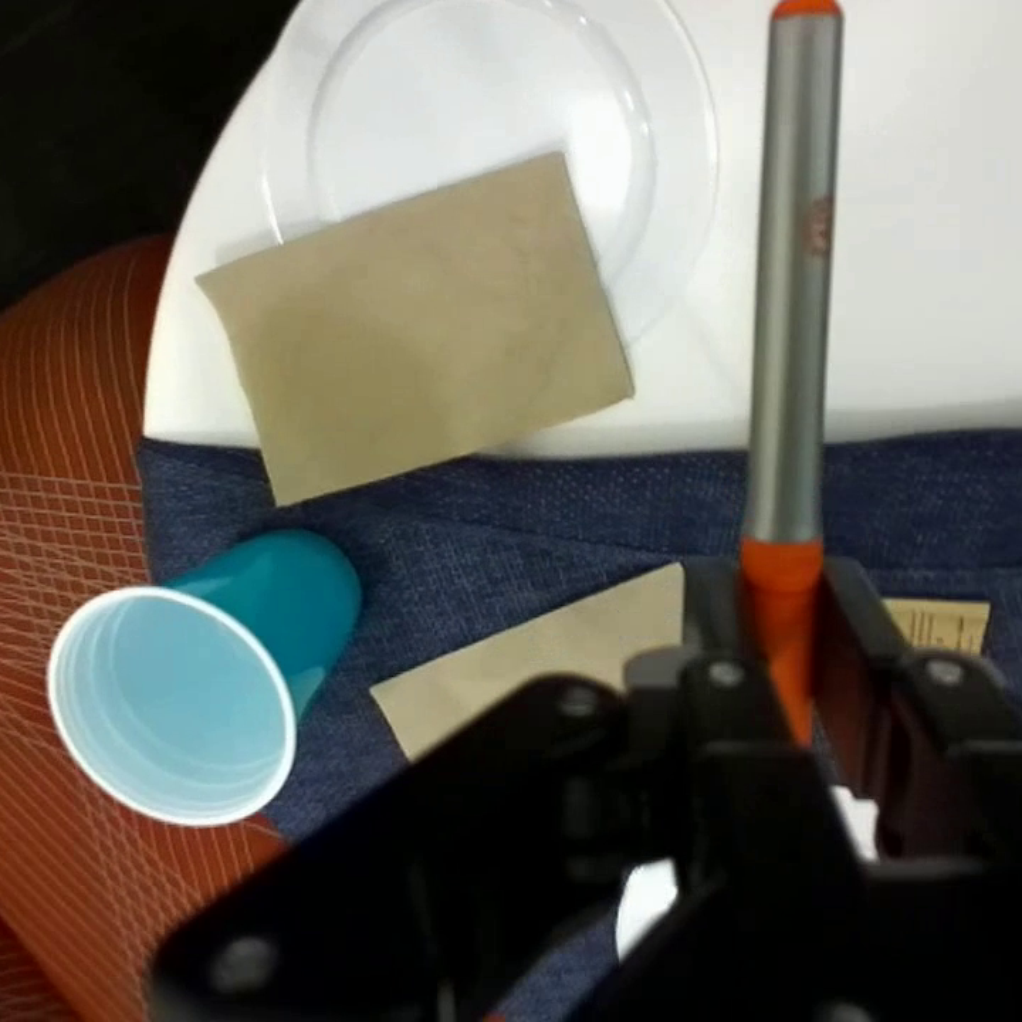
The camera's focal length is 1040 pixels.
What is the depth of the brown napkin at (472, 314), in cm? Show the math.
Actual span ≈ 15.9 cm
Opposite edges: (244, 389), (596, 275)
Apparent span = √((596 − 244)² + (389 − 275)²) = 370 px
Distance from the camera = focal length × actual span ÷ apparent span = 1040 × 15.9 ÷ 370 = 44.7 cm
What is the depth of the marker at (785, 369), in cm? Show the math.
Actual span ≈ 1.1 cm
Opposite edges: (753, 368), (824, 371)
Apparent span = √((824 − 753)² + (371 − 368)²) = 71 px
Distance from the camera = focal length × actual span ÷ apparent span = 1040 × 1.1 ÷ 71 = 16.1 cm
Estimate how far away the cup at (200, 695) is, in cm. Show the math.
Actual span ≈ 11.1 cm
Opposite edges: (66, 745), (346, 642)
Apparent span = √((346 − 66)² + (745 − 642)²) = 298 px
Distance from the camera = focal length × actual span ÷ apparent span = 1040 × 11.1 ÷ 298 = 38.7 cm
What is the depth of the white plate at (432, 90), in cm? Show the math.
Actual span ≈ 18.2 cm
Opposite edges: (261, 170), (716, 170)
Apparent span = 716 − 261 = 455 px
Distance from the camera = focal length × actual span ÷ apparent span = 1040 × 18.2 ÷ 455 = 41.6 cm
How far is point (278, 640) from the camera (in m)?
0.384
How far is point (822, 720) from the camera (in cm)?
15.9
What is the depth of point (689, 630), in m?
0.156
